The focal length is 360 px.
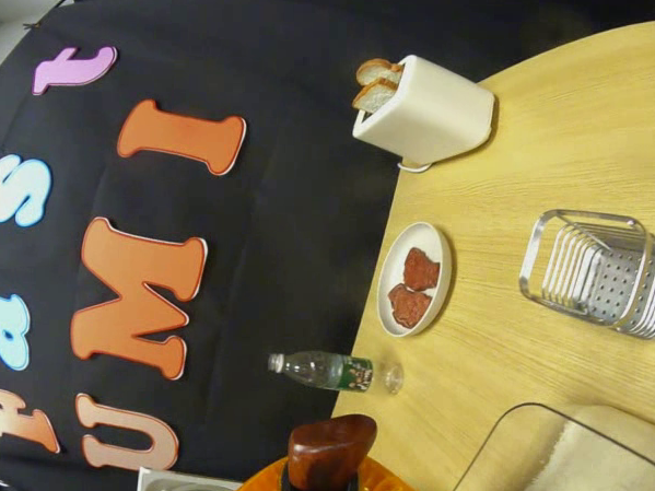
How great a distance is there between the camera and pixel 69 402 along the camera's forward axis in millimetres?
630

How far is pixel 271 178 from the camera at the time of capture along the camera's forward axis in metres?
0.728

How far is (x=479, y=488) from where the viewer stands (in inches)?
10.79

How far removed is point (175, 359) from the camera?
27.31 inches

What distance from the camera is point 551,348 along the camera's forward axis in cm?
28.5

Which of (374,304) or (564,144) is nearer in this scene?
(564,144)

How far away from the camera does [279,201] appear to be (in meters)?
0.734

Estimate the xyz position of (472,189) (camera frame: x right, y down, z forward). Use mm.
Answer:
(219, -103, 494)

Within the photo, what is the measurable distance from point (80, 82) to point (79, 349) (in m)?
0.759

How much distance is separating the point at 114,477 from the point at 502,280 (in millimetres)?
1133

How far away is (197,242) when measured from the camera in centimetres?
69.9

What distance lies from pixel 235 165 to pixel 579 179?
2.055 ft

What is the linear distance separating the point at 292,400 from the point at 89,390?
527mm

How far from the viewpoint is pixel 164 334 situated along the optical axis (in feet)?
2.280

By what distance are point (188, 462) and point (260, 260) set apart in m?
0.646

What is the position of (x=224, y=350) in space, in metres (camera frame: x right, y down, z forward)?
(-0.230, 0.260, 0.718)

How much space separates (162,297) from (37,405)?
557 mm

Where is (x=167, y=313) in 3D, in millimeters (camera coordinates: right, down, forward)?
(-348, 158, 689)

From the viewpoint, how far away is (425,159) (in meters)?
0.557

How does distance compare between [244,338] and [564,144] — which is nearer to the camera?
[564,144]

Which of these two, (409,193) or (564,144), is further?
(409,193)
